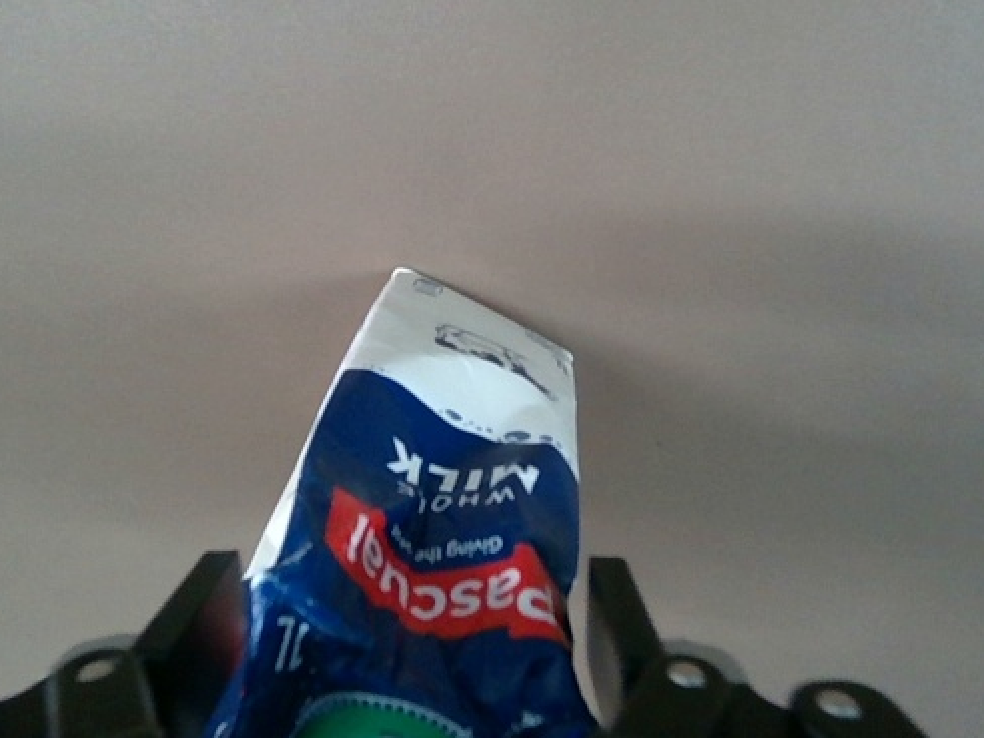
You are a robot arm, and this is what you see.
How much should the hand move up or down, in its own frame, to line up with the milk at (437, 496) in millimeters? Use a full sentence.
The gripper's vertical error to the milk at (437, 496), expressed in its own frame, is 22 mm up.
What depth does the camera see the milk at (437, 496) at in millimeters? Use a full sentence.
Measured from the camera, the milk at (437, 496) is 159 mm away.
